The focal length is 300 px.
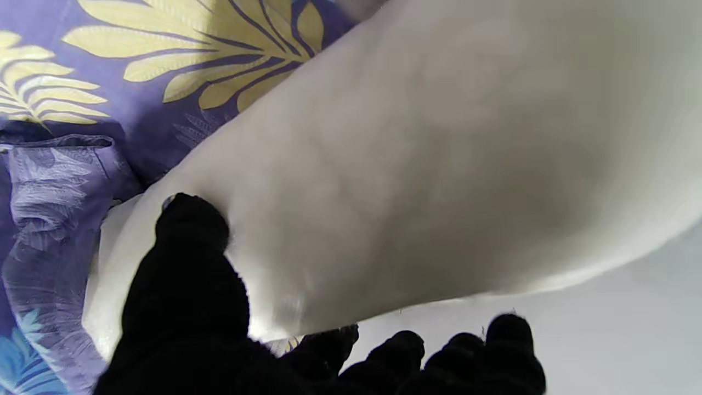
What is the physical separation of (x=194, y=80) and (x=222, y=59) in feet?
0.062

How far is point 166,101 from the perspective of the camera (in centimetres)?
14.5

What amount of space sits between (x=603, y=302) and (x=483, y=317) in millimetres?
168

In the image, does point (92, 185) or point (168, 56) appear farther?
point (92, 185)

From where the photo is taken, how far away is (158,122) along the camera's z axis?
15.8 cm

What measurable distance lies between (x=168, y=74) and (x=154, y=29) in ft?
0.068

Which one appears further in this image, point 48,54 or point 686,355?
point 686,355

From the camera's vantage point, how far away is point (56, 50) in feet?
0.388

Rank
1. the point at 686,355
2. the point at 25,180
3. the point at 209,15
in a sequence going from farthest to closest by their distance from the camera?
the point at 686,355, the point at 25,180, the point at 209,15

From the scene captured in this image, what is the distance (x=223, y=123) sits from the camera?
0.157m

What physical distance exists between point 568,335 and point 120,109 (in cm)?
55.8

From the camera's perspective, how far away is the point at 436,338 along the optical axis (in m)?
0.567

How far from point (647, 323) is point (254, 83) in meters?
0.515

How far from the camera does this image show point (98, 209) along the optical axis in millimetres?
181

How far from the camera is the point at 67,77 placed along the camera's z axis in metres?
0.129

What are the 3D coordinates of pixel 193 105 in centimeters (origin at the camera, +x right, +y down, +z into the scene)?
(-7.5, -5.1, 14.8)

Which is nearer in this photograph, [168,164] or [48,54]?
[48,54]

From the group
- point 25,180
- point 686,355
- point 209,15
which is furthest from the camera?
point 686,355

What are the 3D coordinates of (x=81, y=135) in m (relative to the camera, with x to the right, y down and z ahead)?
(-0.144, -0.040, 0.162)

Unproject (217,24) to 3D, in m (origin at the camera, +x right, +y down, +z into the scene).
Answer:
(-0.048, -0.070, 0.113)

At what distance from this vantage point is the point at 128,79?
133mm

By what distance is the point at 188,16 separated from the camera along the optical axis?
0.109m

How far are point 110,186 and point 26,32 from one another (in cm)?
9.3
